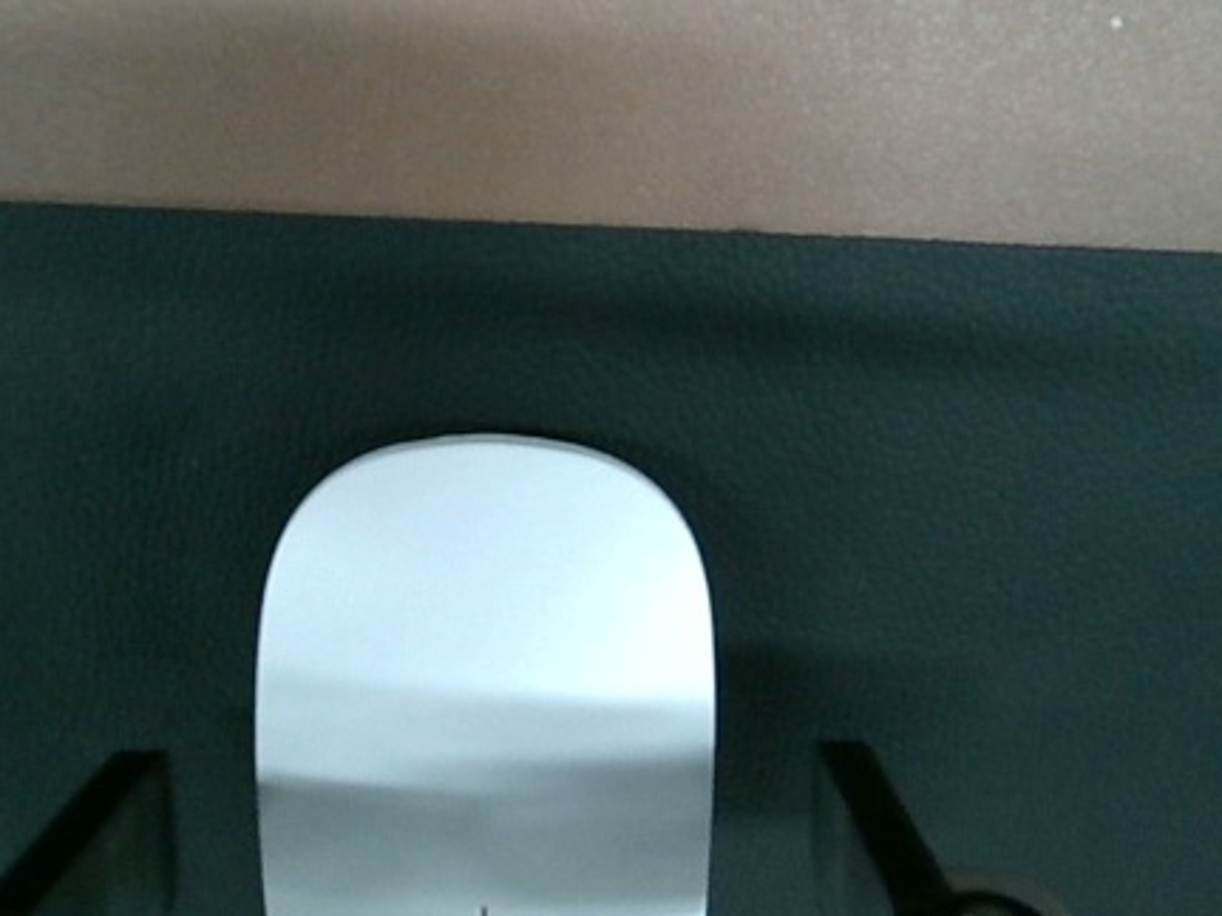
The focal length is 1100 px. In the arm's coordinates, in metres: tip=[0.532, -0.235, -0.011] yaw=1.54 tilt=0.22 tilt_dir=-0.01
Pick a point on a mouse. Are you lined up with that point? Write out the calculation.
Mouse: pixel (489, 738)
Spot straight below the gripper: (498, 768)
Offset right in the picture ≈ 0.001 m
Offset up in the picture ≈ 0.016 m
Picture right, in the arm's axes = (cos(yaw), sin(yaw)) = (cos(1.54), sin(1.54)) = (0.031, 1.000)
Picture up, in the arm's axes = (-sin(yaw), cos(yaw)) = (-1.000, 0.031)
Move = offset right × picture right + offset up × picture up = 0.001 × (0.031, 1.000) + 0.016 × (-1.000, 0.031) = (-0.016, 0.001) m
Target = tip + move = (0.532, -0.235) + (-0.016, 0.001) = (0.516, -0.234) m
Length of the move = √((-0.016)² + 0.001²) = 0.016 m
Lined up (within 0.02 m)? 0.016 < 0.02, so yes
